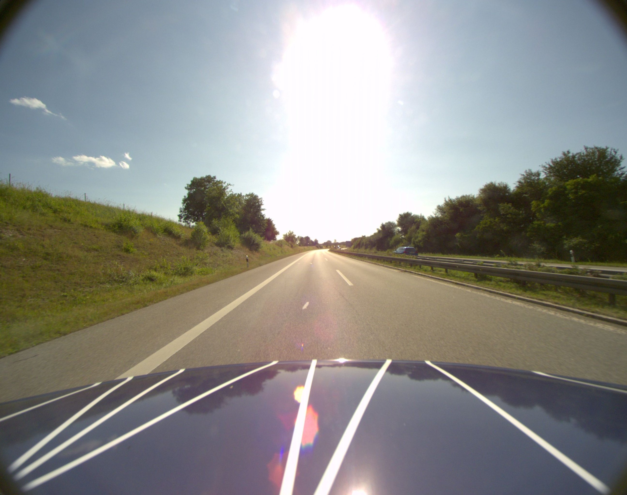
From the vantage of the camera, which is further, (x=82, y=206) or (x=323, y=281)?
(x=82, y=206)

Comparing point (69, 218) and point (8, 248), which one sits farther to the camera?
point (69, 218)

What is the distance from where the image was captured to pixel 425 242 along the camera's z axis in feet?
141

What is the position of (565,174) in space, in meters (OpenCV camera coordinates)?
(25.39, -7.64, 22.32)

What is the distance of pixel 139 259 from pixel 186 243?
7.84 m

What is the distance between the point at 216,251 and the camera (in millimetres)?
22843

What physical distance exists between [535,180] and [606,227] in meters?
9.74

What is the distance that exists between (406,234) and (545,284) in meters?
52.7

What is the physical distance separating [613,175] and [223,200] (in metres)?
46.3

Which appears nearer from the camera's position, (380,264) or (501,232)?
(380,264)

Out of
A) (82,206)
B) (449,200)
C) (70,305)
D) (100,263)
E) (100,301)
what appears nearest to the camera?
(70,305)

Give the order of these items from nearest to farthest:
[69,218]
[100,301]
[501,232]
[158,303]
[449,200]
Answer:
[158,303] < [100,301] < [69,218] < [501,232] < [449,200]

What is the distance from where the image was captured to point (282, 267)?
60.0 ft

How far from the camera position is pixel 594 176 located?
19091 mm

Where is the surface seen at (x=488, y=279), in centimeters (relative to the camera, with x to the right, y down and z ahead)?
(658, 110, 832)

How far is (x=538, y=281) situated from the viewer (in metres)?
6.02

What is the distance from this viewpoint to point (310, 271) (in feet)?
50.1

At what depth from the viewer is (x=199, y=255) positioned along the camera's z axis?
18.1 meters

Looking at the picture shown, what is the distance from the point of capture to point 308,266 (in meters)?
18.4

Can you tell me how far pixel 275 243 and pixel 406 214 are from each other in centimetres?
3790

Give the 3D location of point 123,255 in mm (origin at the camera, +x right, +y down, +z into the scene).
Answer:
(-10564, 324, 12159)

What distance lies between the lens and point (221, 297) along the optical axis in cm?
755

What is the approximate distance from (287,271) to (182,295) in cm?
783
